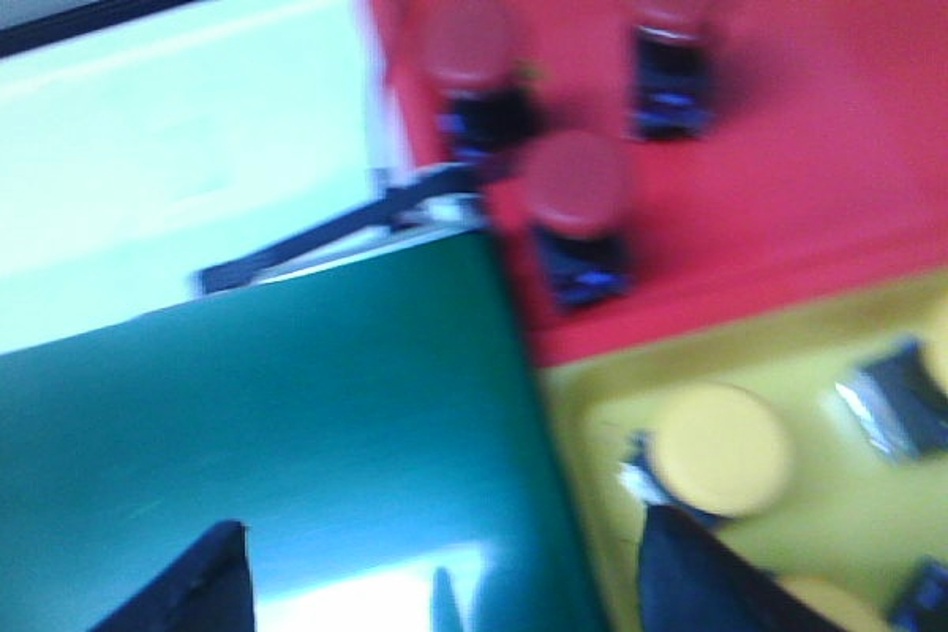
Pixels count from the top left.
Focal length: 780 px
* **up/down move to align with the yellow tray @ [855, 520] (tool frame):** 86 millimeters down
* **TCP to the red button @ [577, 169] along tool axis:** 163 millimeters
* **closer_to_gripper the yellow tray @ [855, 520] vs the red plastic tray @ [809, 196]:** the yellow tray
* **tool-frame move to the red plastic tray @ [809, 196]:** 149 millimeters right; 21 millimeters up; 231 millimeters forward
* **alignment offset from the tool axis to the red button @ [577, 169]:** 42 millimeters right; 40 millimeters up
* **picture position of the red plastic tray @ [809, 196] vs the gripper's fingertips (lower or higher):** higher
